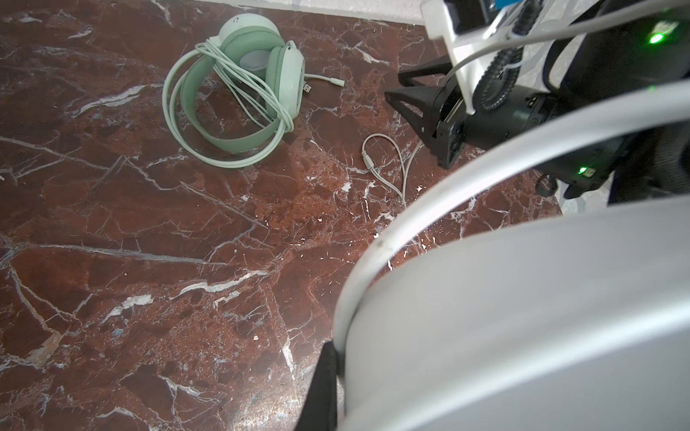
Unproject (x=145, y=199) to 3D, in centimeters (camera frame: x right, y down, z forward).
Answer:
(-28.0, -2.1, 34.9)

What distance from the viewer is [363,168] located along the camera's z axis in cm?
47.5

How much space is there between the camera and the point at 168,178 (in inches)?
14.37

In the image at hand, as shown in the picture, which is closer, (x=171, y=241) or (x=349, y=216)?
(x=171, y=241)

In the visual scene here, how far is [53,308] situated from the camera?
0.293m

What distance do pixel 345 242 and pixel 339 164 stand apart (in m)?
0.135

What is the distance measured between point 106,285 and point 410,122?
42.1cm

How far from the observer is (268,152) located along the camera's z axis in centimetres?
39.4

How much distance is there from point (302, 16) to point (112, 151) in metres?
0.421

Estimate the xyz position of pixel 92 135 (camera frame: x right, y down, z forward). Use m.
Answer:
(-0.354, -0.105, 0.348)

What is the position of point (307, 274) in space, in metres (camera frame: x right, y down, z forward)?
(-0.059, 0.088, 0.395)

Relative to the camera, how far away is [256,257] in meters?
0.377

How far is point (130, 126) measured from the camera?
0.365 m

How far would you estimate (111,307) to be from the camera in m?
0.310

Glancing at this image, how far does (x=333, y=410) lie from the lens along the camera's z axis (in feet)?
0.218

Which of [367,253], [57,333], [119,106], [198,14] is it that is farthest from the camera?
[198,14]

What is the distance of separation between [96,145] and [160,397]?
326 millimetres

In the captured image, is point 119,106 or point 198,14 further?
point 198,14

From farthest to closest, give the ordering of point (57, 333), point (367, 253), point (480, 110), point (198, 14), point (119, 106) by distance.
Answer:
point (198, 14) > point (119, 106) > point (57, 333) > point (480, 110) > point (367, 253)

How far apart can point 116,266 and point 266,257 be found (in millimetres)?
185

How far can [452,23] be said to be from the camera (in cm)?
17.5

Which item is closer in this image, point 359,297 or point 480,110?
point 359,297

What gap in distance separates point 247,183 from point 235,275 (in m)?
0.134
